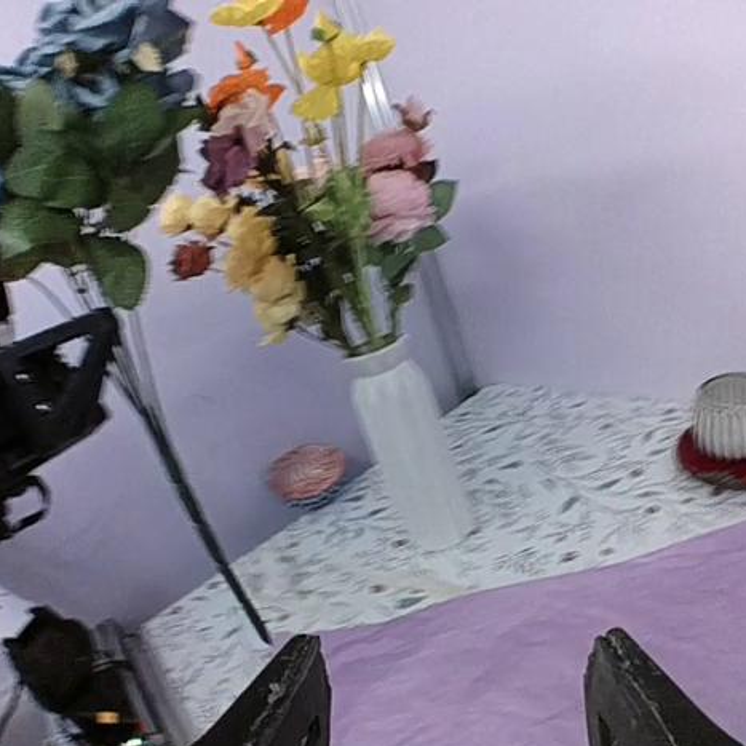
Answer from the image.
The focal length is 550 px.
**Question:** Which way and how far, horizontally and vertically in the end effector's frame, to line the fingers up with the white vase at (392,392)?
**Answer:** Left: 55 millimetres, down: 145 millimetres.

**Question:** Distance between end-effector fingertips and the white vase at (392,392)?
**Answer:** 435 millimetres.

